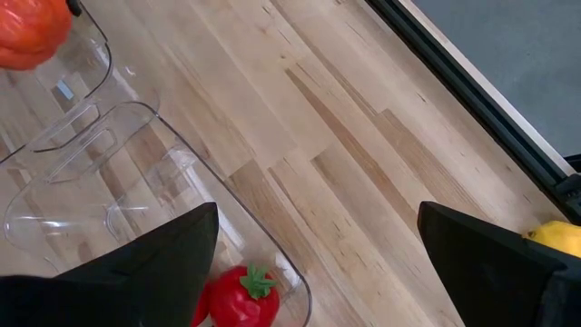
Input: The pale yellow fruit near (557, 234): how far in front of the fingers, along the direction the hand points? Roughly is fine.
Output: about 15 centimetres
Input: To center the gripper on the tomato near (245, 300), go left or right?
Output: left
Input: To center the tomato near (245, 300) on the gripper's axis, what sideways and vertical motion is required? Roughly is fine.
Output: 6 centimetres left, 16 centimetres down
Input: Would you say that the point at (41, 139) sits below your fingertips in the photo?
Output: no
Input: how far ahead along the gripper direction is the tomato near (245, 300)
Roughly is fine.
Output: about 11 centimetres
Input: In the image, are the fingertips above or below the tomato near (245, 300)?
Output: above
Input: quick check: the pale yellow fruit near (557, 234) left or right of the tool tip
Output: right
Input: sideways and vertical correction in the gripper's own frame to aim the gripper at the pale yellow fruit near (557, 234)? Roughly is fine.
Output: 24 centimetres right, 11 centimetres down
